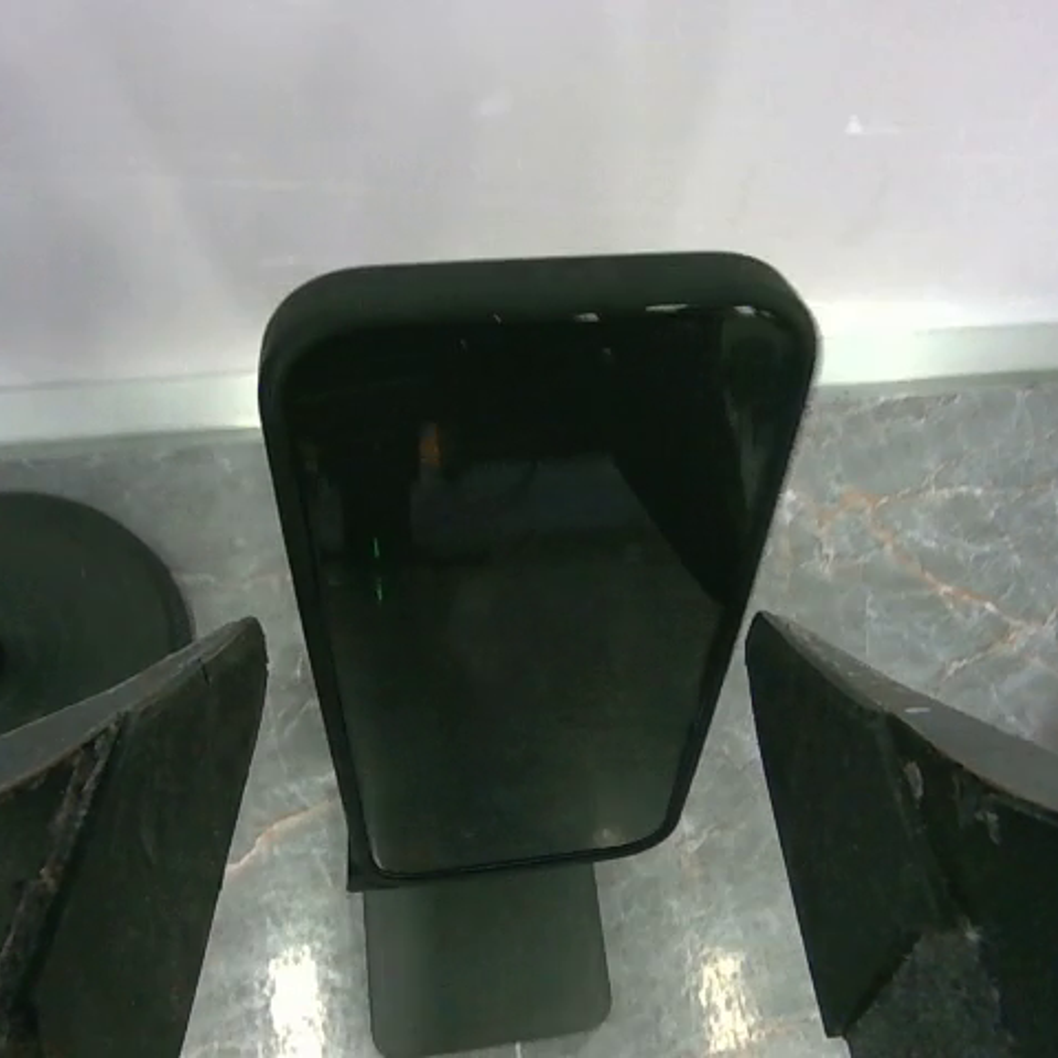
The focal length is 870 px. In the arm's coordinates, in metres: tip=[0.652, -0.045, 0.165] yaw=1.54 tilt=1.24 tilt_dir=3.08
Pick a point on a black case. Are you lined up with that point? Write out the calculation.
Black case: at (536, 594)
Going straight down, the gripper lands at: (507, 640)
Offset right in the picture ≈ 0.002 m
Offset up in the picture ≈ 0.002 m
Picture right, in the arm's axes = (cos(yaw), sin(yaw)) = (cos(1.54), sin(1.54)) = (0.031, 1.000)
Picture up, in the arm's axes = (-sin(yaw), cos(yaw)) = (-1.000, 0.031)
Move = offset right · picture right + offset up · picture up = 0.002 · (0.031, 1.000) + 0.002 · (-1.000, 0.031) = (-0.002, 0.002) m
New position = tip + move = (0.652, -0.045) + (-0.002, 0.002) = (0.650, -0.043) m
Distance to move = √((-0.002)² + 0.002²) = 0.003 m
Lined up (within 0.02 m)? 0.003 < 0.02, so yes
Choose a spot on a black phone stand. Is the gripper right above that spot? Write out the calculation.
Black phone stand: at (483, 968)
Going straight down, the gripper lands at: (507, 640)
Offset right in the picture ≈ 0.004 m
Offset up in the picture ≈ -0.067 m
Picture right, in the arm's axes = (cos(yaw), sin(yaw)) = (cos(1.54), sin(1.54)) = (0.031, 1.000)
Picture up, in the arm's axes = (-sin(yaw), cos(yaw)) = (-1.000, 0.031)
Move = offset right · picture right + offset up · picture up = 0.004 · (0.031, 1.000) + (-0.067) · (-1.000, 0.031) = (0.067, 0.002) m
New position = tip + move = (0.652, -0.045) + (0.067, 0.002) = (0.719, -0.043) m
Distance to move = √(0.067² + 0.002²) = 0.067 m
Lined up (within 0.02 m)? 0.067 ≥ 0.02, so no
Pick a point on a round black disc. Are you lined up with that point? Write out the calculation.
Round black disc: at (9, 594)
Going straight down, the gripper lands at: (507, 640)
Offset right in the picture ≈ -0.143 m
Offset up in the picture ≈ 0.040 m
Picture right, in the arm's axes = (cos(yaw), sin(yaw)) = (cos(1.54), sin(1.54)) = (0.031, 1.000)
Picture up, in the arm's axes = (-sin(yaw), cos(yaw)) = (-1.000, 0.031)
Move = offset right · picture right + offset up · picture up = -0.143 · (0.031, 1.000) + 0.040 · (-1.000, 0.031) = (-0.044, -0.142) m
New position = tip + move = (0.652, -0.045) + (-0.044, -0.142) = (0.608, -0.187) m
Distance to move = √((-0.044)² + (-0.142)²) = 0.149 m
Lined up (within 0.02 m)? 0.149 ≥ 0.02, so no
